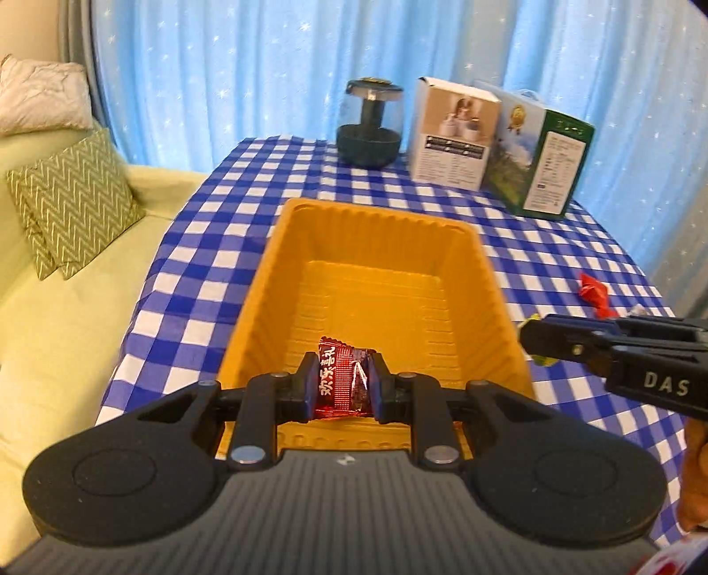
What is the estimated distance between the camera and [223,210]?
43.4cm

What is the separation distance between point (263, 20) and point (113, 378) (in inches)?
35.52

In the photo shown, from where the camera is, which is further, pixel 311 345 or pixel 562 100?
pixel 562 100

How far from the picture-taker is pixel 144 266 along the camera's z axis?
82.0 centimetres

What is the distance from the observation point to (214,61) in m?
0.754

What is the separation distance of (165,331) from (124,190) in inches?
35.72

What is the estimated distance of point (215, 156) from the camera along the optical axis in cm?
98.5

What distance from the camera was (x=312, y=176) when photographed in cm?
54.2

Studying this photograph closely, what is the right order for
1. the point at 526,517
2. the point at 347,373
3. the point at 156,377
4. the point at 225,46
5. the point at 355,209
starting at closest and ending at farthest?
the point at 526,517
the point at 347,373
the point at 156,377
the point at 355,209
the point at 225,46

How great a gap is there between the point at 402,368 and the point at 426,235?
15.2 cm

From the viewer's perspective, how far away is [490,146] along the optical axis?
517 millimetres

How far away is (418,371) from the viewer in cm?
28.0

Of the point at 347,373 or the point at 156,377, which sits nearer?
the point at 347,373

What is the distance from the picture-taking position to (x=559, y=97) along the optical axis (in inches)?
23.50

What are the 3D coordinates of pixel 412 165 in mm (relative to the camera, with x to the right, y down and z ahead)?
(123, -210, 572)

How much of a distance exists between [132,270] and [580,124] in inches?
43.10

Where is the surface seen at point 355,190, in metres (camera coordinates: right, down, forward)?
(0.016, -0.142, 0.516)

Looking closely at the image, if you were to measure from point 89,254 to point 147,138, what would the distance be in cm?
49.6

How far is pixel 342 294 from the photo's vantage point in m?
0.341

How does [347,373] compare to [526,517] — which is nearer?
[526,517]

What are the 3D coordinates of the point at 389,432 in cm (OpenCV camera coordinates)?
(3.4, 11.7, 23.4)

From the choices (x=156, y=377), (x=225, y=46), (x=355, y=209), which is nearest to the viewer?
(x=156, y=377)

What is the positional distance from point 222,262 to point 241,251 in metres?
0.029
